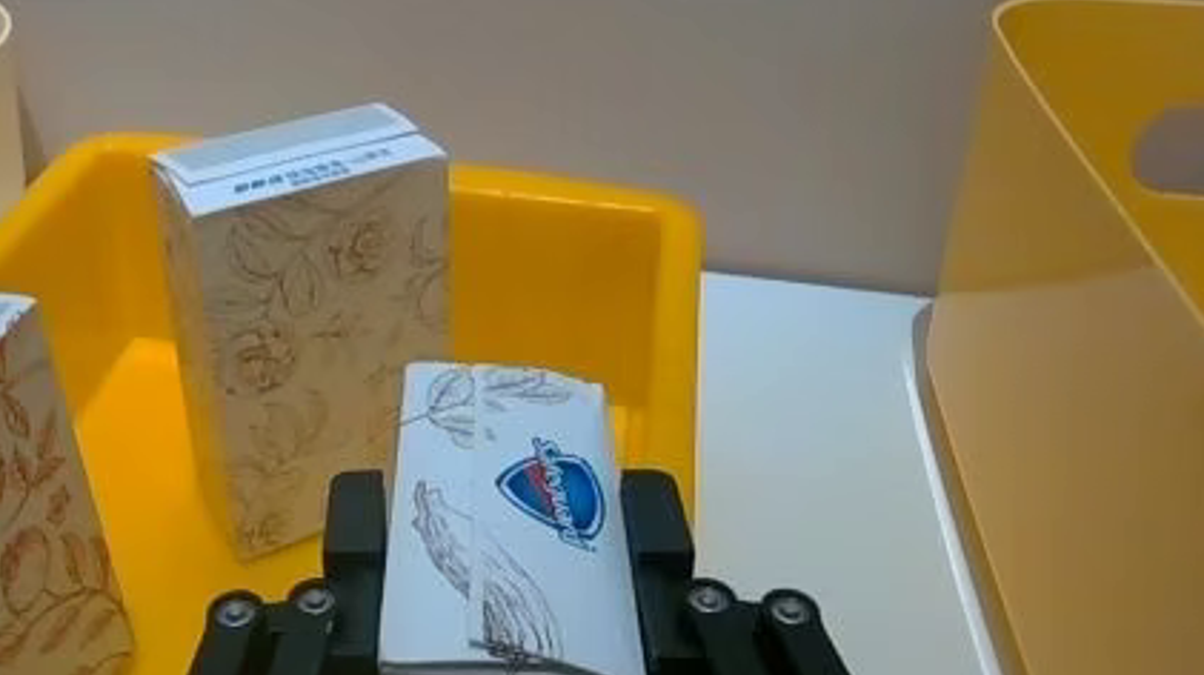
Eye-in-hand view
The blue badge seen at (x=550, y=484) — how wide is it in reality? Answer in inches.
around 0.6 inches
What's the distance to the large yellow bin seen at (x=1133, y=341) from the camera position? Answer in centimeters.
around 20.9 centimeters
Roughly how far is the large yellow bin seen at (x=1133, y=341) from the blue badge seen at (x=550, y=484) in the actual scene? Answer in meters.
around 0.125 meters
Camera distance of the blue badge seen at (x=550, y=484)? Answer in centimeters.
around 16.2 centimeters
